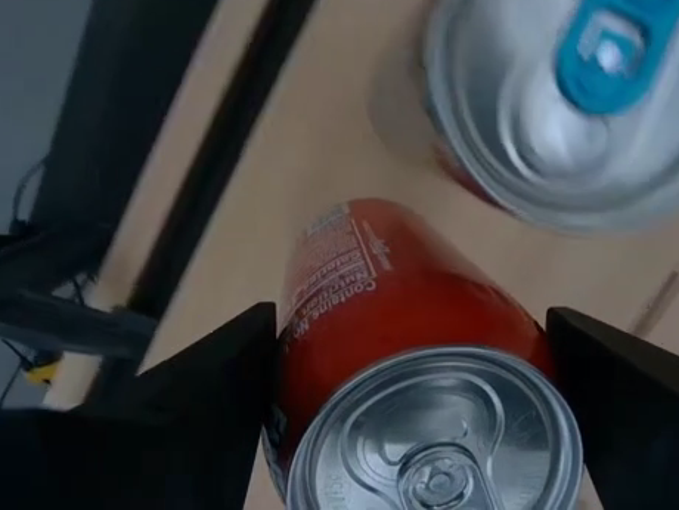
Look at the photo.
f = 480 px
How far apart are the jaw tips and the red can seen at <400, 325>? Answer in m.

It's 0.032 m.

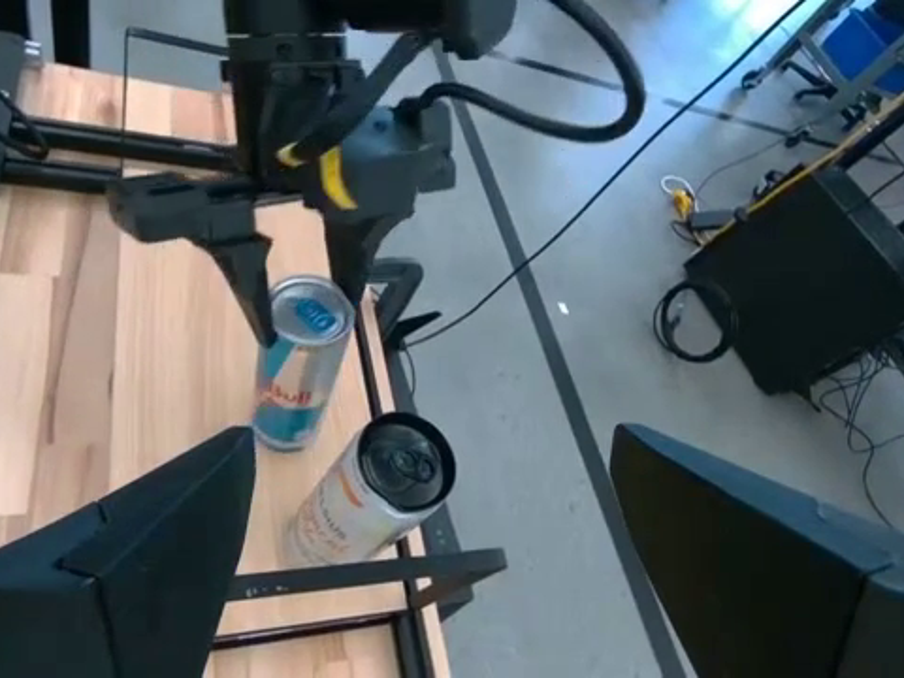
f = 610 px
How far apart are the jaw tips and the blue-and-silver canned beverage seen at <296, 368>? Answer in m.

It's 0.254 m.

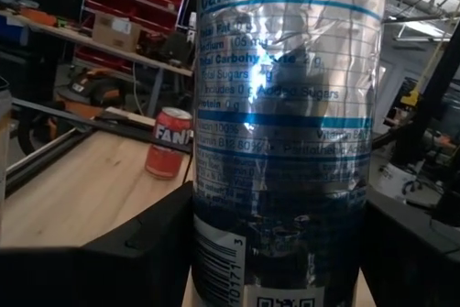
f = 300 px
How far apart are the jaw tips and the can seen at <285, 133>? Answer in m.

It's 0.045 m.

